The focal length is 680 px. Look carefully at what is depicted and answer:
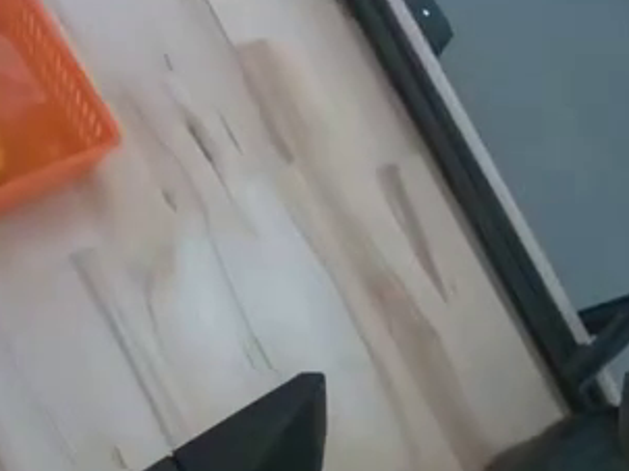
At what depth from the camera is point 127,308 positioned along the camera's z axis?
1.337 ft

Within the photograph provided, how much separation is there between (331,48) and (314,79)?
1.17 inches

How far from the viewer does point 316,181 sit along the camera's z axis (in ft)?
1.51

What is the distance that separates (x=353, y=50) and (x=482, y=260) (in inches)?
7.01

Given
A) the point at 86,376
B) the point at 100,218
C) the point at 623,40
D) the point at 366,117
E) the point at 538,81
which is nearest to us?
the point at 86,376

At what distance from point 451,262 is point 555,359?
0.331ft

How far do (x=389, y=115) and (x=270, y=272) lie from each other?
0.485 feet

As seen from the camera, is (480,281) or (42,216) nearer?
(42,216)

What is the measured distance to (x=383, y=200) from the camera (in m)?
0.47

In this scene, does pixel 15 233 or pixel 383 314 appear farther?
pixel 383 314

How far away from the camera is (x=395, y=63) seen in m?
0.49

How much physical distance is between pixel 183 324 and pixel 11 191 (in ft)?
0.38

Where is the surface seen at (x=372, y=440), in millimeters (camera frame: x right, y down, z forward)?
(37, 129, 414)

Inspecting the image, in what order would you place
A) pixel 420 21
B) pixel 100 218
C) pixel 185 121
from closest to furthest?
pixel 100 218
pixel 185 121
pixel 420 21

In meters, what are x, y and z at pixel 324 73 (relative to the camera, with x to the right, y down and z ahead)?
(0.009, -0.113, 0.486)

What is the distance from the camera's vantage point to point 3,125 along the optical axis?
421 mm

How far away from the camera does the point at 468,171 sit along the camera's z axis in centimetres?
47.7

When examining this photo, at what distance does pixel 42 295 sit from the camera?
0.40 m

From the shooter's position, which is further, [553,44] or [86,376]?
[553,44]

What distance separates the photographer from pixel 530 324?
0.46 metres

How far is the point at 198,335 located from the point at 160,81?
166 millimetres

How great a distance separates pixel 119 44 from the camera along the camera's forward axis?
1.499ft

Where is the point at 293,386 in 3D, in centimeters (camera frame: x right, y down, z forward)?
(-0.3, 2.2, 10.0)
